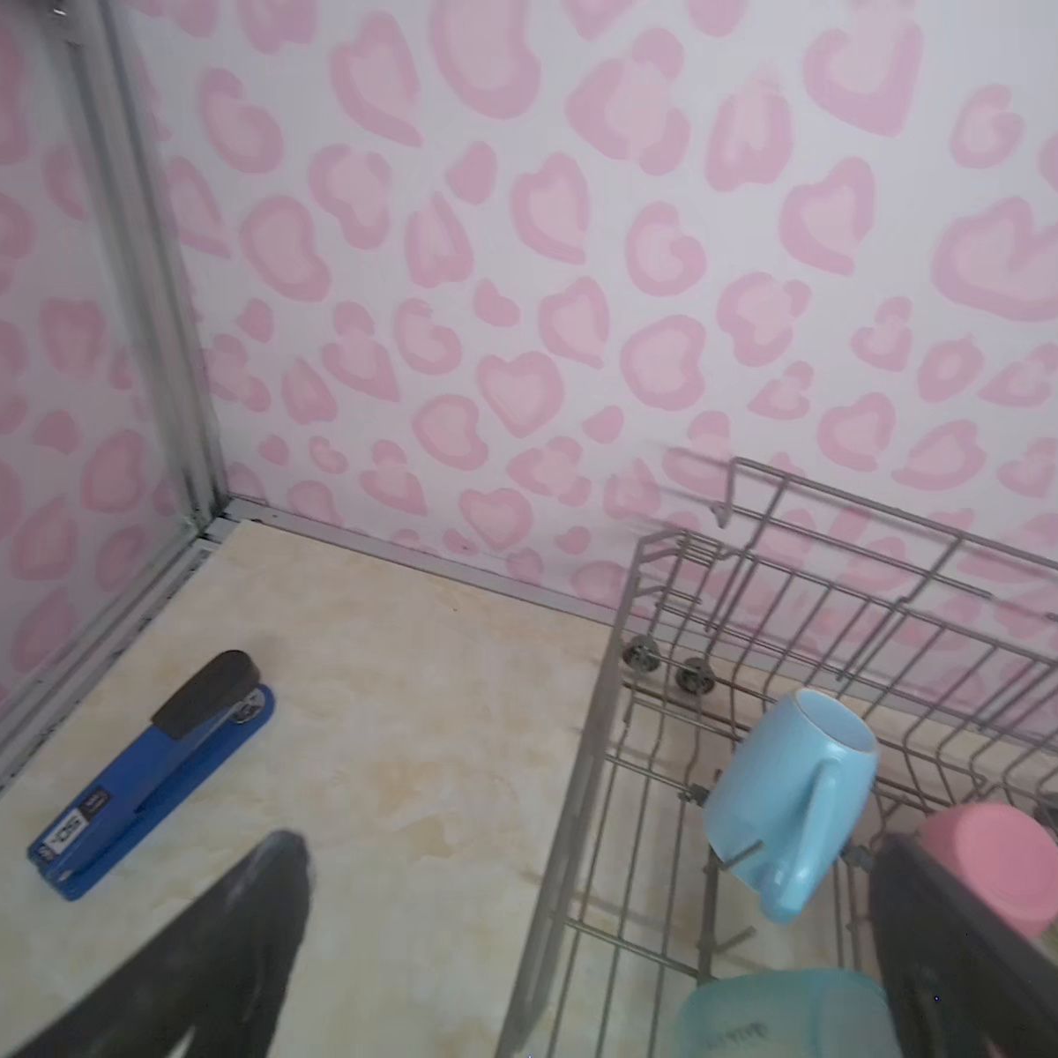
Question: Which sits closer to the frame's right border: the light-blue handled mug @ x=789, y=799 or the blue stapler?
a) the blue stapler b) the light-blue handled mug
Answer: b

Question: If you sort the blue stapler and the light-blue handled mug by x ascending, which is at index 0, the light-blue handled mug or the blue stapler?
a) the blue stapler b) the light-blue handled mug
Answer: a

